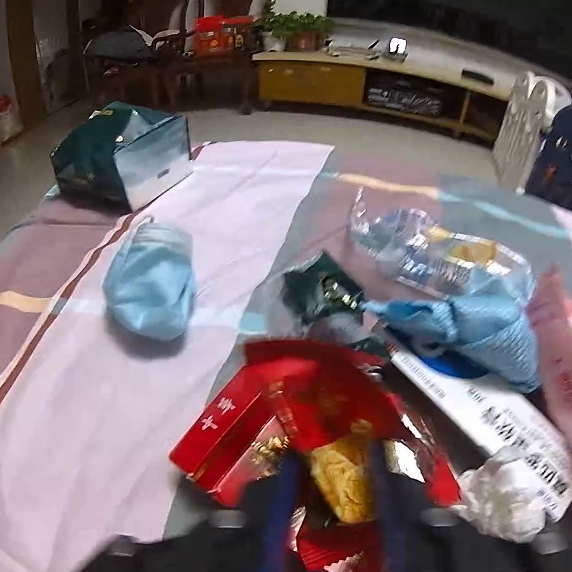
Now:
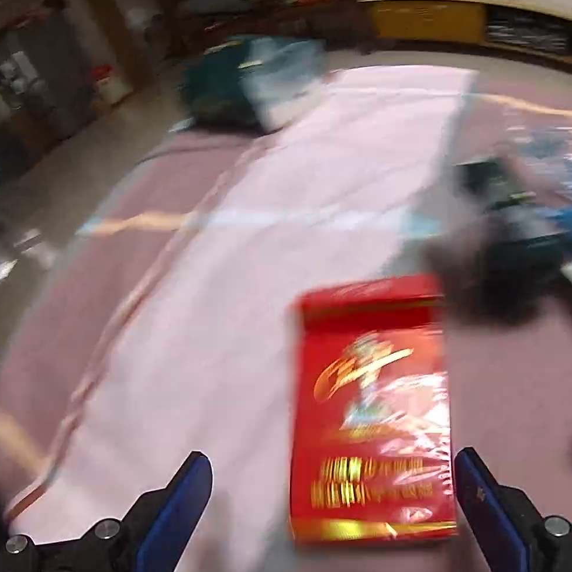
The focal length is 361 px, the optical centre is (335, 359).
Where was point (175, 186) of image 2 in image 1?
[41, 263]
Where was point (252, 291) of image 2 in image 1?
[104, 387]
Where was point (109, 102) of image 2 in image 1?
[1, 140]
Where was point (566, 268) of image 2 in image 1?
[393, 360]
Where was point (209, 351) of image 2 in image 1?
[69, 446]
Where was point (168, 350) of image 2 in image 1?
[32, 443]
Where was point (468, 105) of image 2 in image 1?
[322, 187]
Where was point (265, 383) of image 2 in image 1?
[119, 479]
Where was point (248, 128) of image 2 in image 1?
[114, 204]
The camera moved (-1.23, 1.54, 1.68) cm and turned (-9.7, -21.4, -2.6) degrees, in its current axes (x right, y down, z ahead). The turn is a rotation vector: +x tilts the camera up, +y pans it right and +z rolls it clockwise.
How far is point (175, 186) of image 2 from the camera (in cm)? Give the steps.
Match in image 1: (41, 263)
Lens distortion: too large to triangulate
Depth by eye ≈ 26.5 cm
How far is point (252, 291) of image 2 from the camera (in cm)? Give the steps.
Match in image 1: (104, 387)
Lens distortion: too large to triangulate
Depth by eye ≈ 18.6 cm
